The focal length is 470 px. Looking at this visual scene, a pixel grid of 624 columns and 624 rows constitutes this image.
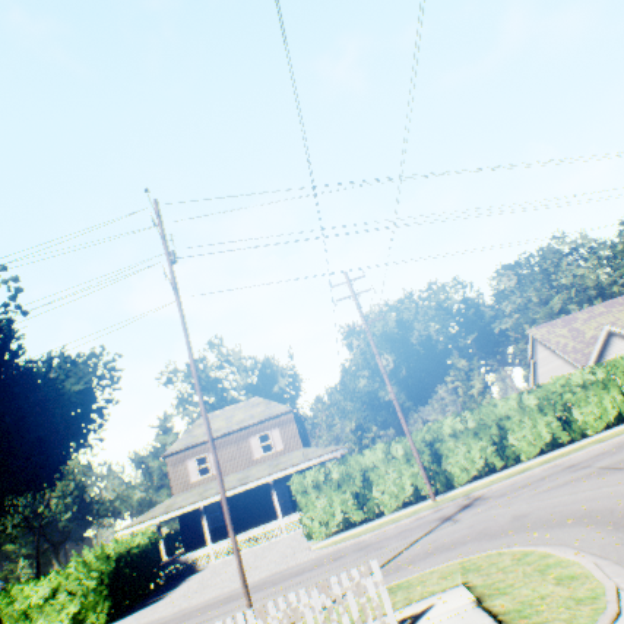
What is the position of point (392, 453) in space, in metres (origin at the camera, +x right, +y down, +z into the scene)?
(4.15, 7.11, 24.59)

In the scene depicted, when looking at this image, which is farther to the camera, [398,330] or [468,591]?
[398,330]

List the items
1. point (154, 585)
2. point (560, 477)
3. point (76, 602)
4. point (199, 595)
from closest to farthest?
point (560, 477) < point (199, 595) < point (76, 602) < point (154, 585)

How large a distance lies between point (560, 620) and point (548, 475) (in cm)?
1305

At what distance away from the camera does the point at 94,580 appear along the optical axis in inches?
929

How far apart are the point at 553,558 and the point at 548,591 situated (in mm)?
1542

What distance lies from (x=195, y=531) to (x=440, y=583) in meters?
29.6

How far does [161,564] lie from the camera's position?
3179 cm

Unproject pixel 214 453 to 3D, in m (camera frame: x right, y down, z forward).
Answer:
(-2.41, 3.46, 12.13)

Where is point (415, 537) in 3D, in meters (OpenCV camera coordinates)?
(3.57, 7.56, 16.66)

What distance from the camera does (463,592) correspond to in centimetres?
943

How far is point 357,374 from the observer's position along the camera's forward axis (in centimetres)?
7297

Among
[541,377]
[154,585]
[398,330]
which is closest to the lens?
[154,585]

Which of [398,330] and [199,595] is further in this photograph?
[398,330]

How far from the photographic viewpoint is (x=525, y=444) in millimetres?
24014

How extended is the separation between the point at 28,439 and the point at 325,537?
128ft

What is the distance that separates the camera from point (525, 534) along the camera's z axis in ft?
39.3

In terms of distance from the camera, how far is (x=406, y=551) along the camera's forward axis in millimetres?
15058

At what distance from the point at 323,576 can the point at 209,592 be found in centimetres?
772

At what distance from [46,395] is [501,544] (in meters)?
50.2

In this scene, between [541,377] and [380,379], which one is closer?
[541,377]

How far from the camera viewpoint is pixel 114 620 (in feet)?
79.5

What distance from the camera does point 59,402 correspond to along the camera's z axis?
52.2 m
